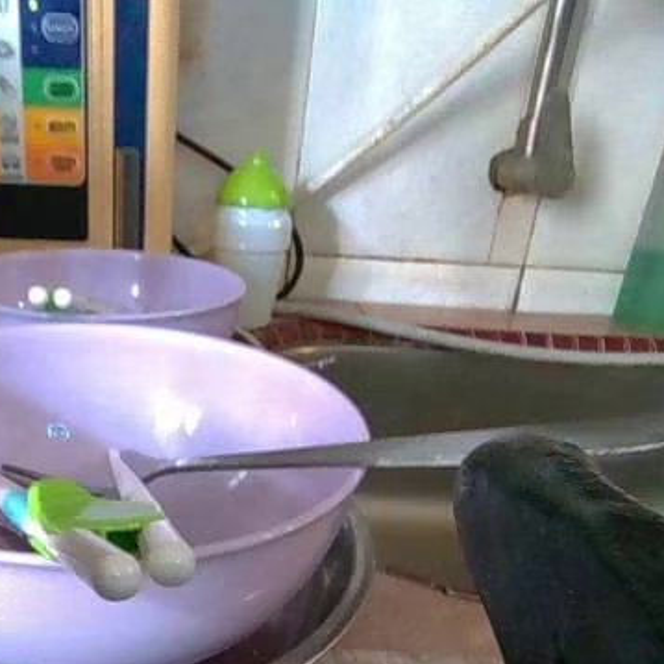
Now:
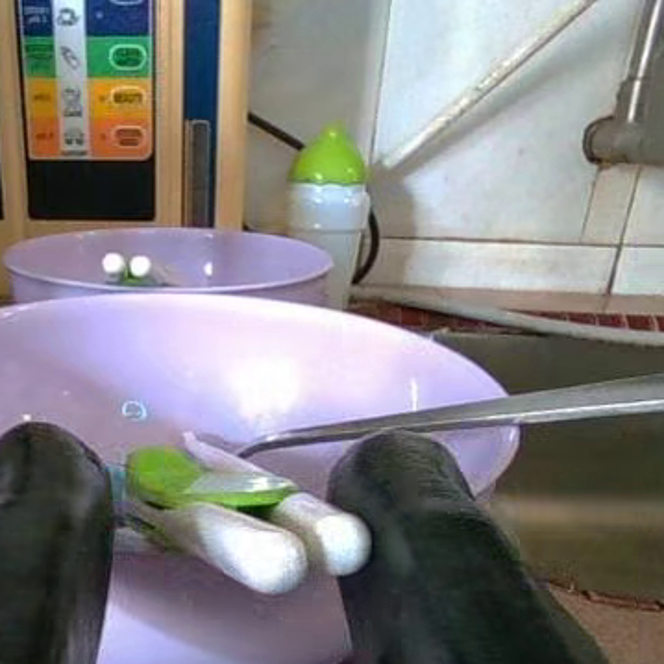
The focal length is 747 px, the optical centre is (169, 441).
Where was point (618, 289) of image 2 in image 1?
[522, 306]
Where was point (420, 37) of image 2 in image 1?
[340, 71]
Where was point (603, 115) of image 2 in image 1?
[506, 149]
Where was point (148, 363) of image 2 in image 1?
[68, 386]
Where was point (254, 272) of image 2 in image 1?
[176, 296]
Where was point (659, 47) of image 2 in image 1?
[551, 90]
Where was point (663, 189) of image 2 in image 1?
[560, 217]
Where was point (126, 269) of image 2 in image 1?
[50, 300]
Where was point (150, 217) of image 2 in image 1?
[84, 237]
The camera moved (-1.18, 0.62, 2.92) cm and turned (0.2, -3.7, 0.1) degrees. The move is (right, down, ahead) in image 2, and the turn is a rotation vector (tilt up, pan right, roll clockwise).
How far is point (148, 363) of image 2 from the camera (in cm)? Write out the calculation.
Same point in image 1: (68, 386)
Lens distortion: small
With the camera's turn undone = (68, 386) rotated by (-0.2, 3.7, -0.1) degrees = (117, 389)
Shift in x = 117 - 148 = -31 px
Pixels from centre = 117 - 169 = -52 px
Depth = (focal length × move right - pixels from centre × move ahead) / shift = (747 × (-1.18) - (-52) × 2.92) / (-31) = (-881.46 - (-151.84)) / (-31) = -729.62 / (-31) = 23.5 cm
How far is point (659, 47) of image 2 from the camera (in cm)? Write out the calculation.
Same point in image 1: (551, 90)
Lens distortion: small
With the camera's turn undone = (551, 90) rotated by (-0.2, 3.7, -0.1) degrees = (613, 80)
Shift in x = 613 - 659 = -46 px
Pixels from centre = 613 - 169 = 444 px
Depth = (focal length × move right - pixels from centre × move ahead) / shift = (747 × (-1.18) - 444 × 2.92) / (-46) = (-881.46 - 1296.48) / (-46) = -2177.94 / (-46) = 47.3 cm
